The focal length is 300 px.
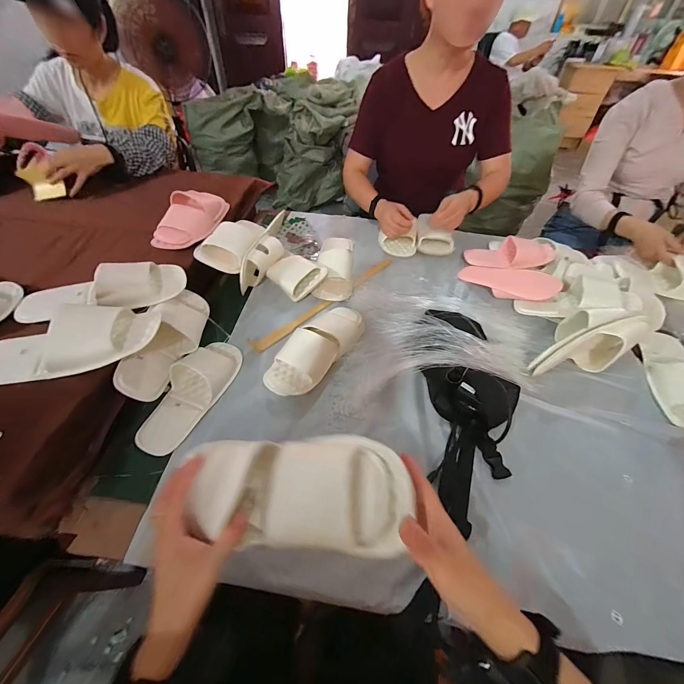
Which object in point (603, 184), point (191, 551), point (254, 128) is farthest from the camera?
point (254, 128)

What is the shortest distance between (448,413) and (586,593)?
0.28m

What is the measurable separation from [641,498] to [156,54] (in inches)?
101.53

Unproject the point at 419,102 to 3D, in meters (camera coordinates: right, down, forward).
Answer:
(0.225, -0.695, 0.879)

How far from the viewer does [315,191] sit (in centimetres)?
230.3

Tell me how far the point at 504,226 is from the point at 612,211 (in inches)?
31.95

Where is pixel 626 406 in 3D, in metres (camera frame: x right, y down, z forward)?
(0.550, 0.125, 0.586)

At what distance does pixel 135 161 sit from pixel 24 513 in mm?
894

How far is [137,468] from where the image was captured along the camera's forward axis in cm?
48.4

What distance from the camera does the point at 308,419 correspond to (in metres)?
0.55

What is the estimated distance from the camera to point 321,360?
1.808ft

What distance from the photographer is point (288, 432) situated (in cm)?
53.3

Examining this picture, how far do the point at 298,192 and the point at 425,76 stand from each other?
5.009ft

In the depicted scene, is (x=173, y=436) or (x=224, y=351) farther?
(x=224, y=351)

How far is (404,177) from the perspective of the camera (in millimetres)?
1060

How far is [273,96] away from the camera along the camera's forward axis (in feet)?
6.83

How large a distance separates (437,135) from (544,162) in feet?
3.27

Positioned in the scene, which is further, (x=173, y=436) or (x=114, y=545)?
(x=173, y=436)

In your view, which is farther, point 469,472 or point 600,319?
point 600,319

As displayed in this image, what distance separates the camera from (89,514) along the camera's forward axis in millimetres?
438

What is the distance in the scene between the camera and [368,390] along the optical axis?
22.13 inches

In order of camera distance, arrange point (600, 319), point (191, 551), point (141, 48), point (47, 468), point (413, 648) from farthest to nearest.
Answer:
1. point (141, 48)
2. point (600, 319)
3. point (413, 648)
4. point (47, 468)
5. point (191, 551)

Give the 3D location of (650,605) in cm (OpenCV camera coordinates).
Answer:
(40.3, 34.4, 39.7)
